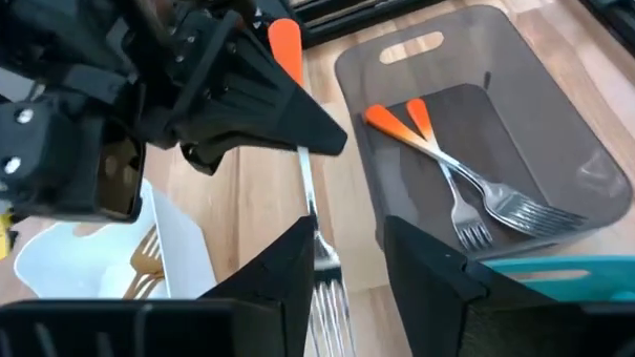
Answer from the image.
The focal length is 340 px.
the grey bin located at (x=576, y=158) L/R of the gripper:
right
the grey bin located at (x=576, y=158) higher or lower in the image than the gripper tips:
higher
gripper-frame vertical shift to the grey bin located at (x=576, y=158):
down by 1.2 in
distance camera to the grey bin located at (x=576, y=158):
10.6 in
